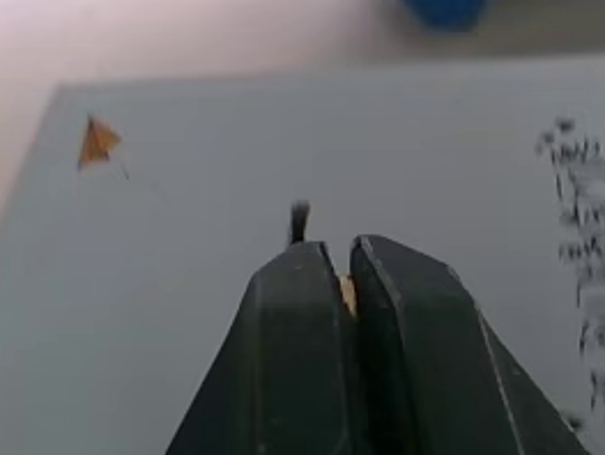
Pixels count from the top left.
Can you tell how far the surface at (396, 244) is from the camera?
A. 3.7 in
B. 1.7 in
A.
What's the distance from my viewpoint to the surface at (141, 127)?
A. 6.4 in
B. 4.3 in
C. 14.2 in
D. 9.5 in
A.
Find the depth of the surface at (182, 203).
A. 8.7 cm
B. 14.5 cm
B.
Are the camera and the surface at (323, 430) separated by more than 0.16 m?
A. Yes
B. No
B.
